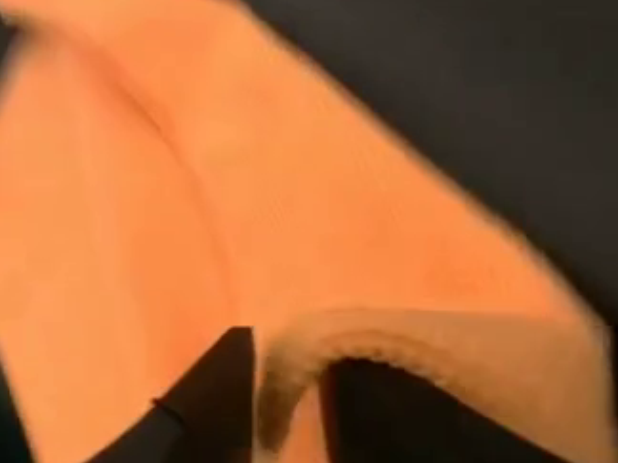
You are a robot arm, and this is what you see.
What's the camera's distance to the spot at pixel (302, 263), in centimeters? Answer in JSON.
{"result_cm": 18.4}
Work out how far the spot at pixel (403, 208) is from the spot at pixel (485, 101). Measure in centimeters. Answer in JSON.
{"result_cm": 3.3}
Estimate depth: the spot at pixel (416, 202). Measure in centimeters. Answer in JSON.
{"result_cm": 16.5}
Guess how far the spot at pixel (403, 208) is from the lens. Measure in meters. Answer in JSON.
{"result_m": 0.168}
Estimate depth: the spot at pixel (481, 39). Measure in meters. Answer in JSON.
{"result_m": 0.166}
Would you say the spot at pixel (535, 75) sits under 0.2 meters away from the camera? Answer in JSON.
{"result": true}
